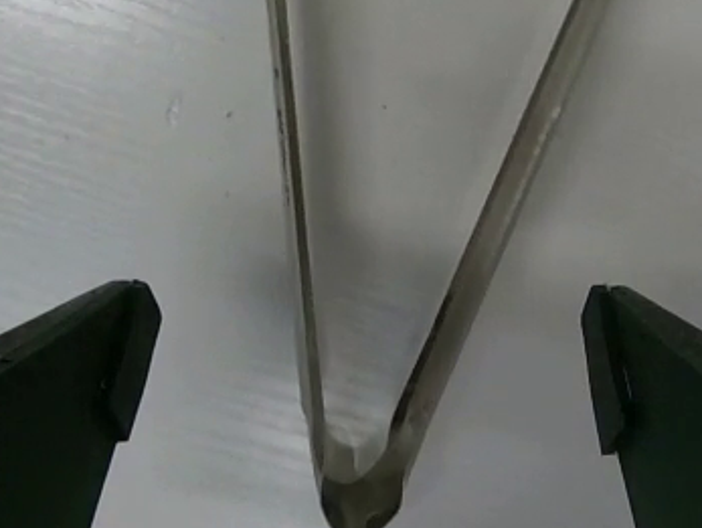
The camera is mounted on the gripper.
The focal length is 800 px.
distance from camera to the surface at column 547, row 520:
22.2 cm.
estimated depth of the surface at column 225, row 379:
20.6 cm.
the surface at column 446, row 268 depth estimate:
20.1 cm.
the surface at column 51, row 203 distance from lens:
19.2 cm.
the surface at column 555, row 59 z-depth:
18.8 cm.
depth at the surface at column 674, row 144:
19.5 cm.
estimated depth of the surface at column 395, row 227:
19.8 cm.
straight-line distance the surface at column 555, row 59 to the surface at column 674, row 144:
3.9 cm.
